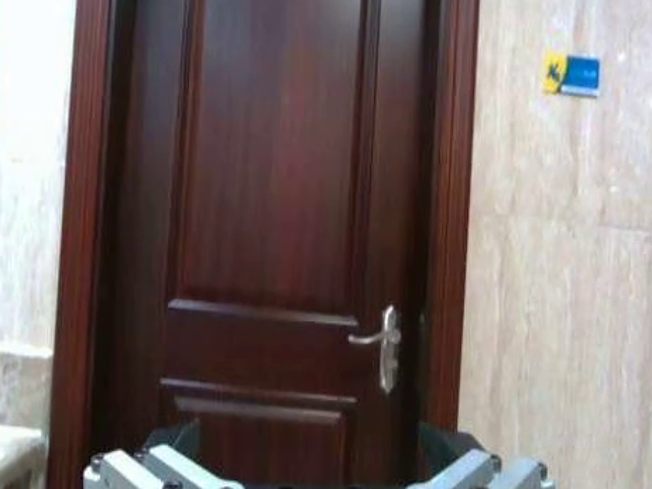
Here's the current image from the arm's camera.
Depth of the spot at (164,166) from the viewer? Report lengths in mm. 1019 mm
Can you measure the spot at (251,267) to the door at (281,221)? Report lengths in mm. 103 mm
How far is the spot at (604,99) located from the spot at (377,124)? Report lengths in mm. 490 mm
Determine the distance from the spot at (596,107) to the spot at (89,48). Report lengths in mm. 1080 mm
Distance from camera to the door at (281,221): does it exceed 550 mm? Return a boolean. true
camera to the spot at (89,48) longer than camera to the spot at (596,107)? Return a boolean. false
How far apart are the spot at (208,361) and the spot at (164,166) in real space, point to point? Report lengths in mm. 346 mm
